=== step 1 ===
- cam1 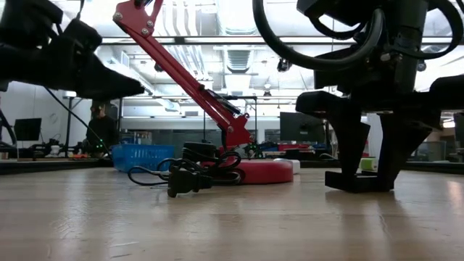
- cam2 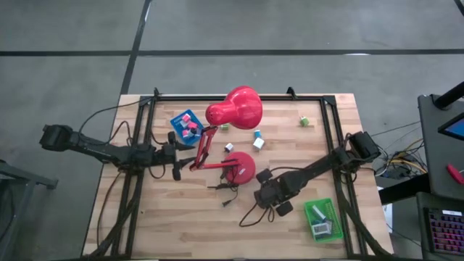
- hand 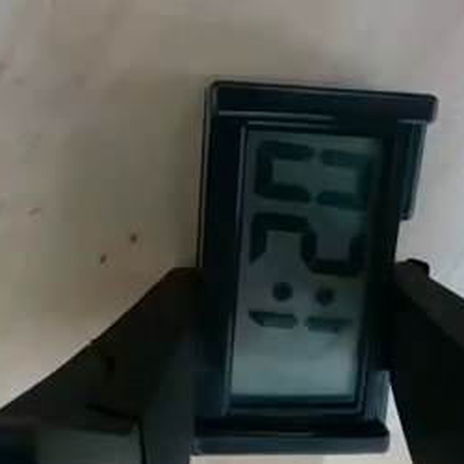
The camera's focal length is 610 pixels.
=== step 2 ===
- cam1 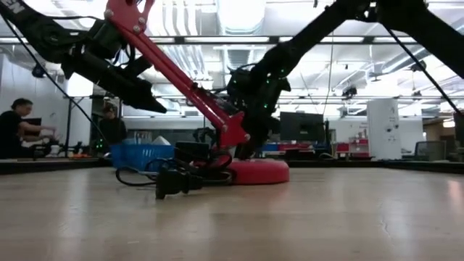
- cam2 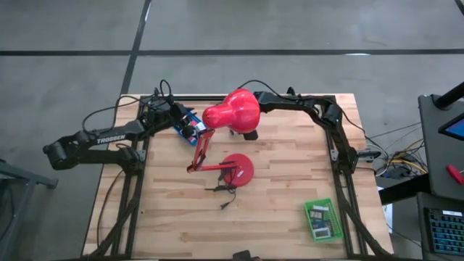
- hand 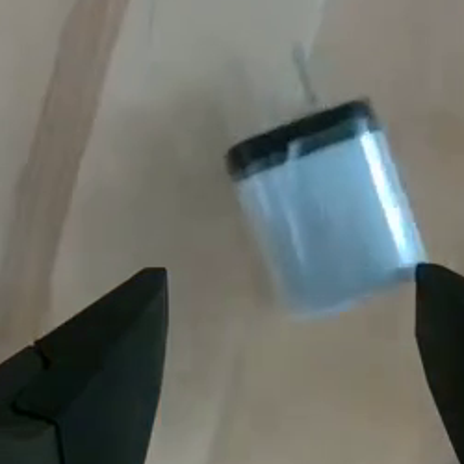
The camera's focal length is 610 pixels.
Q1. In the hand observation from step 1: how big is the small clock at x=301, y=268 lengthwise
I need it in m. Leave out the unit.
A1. 0.059

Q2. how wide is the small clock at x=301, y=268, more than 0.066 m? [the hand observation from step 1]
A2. No

